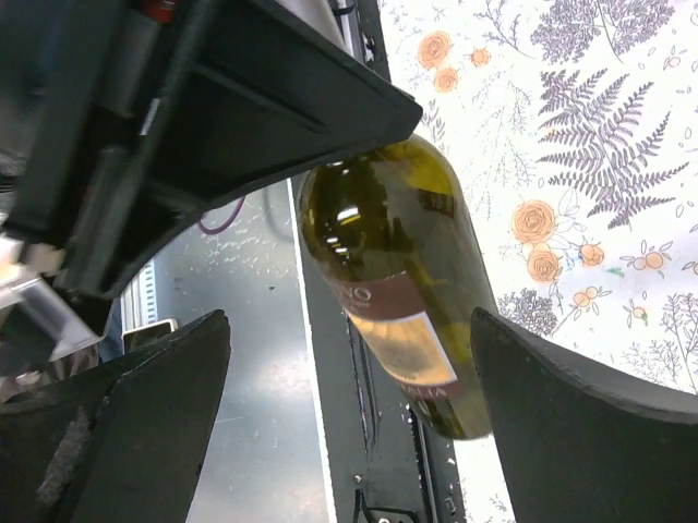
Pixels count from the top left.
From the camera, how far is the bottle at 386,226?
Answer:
15.9 centimetres
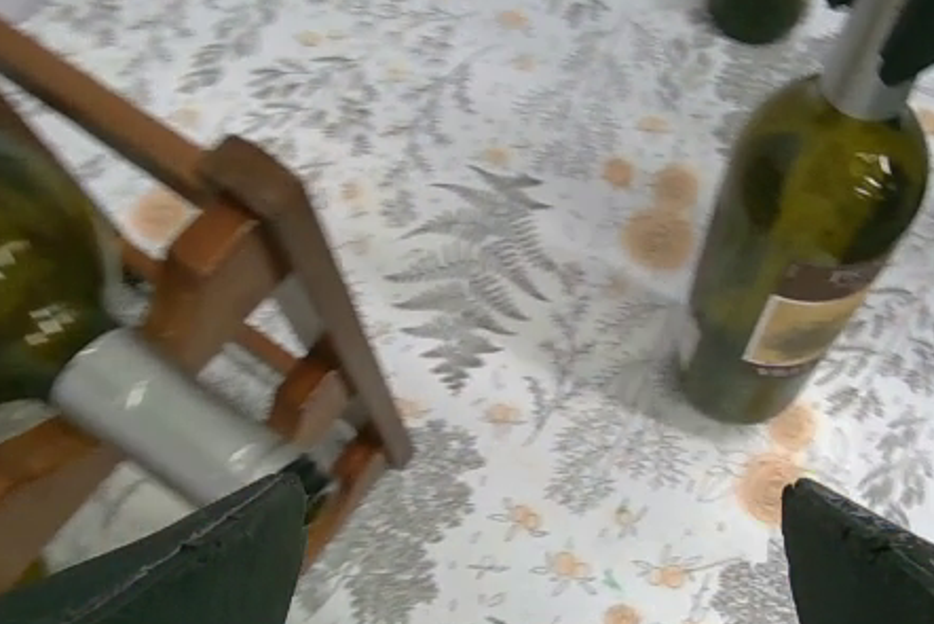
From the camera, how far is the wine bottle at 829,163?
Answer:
27.8 centimetres
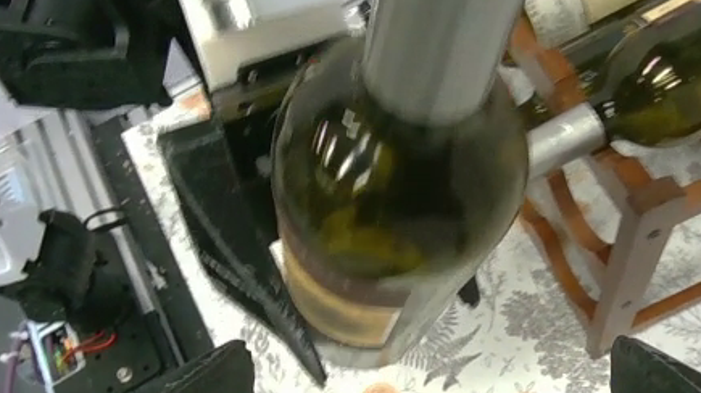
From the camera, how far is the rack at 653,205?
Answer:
33.4 centimetres
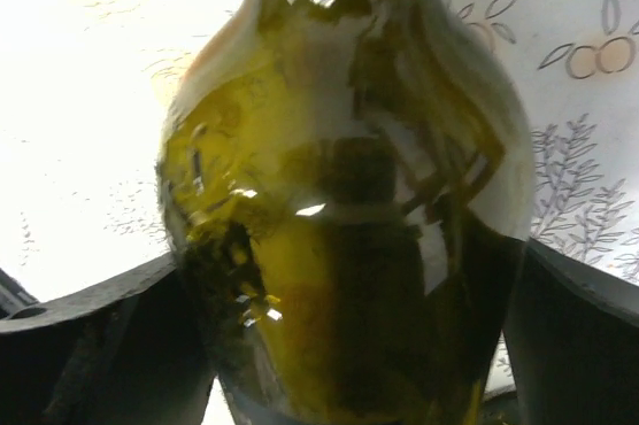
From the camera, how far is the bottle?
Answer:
7.2 centimetres
